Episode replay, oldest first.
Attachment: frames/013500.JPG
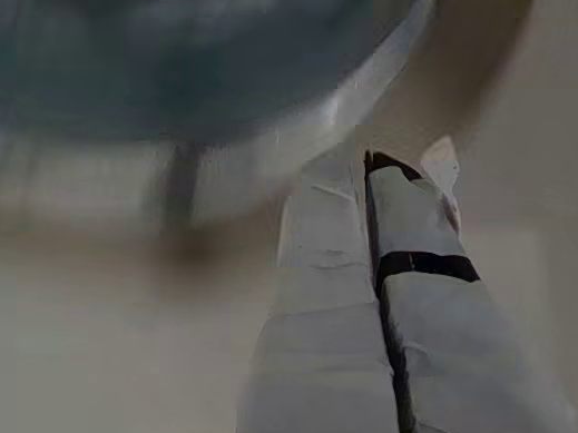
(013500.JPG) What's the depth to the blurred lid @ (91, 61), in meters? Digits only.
0.268
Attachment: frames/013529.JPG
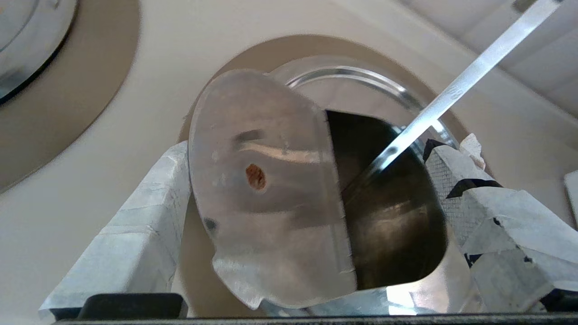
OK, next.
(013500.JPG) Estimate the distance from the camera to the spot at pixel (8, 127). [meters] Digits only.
0.270
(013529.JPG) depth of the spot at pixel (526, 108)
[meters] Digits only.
0.358
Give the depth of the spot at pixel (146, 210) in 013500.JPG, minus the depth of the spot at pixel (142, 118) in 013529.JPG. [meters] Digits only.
0.097
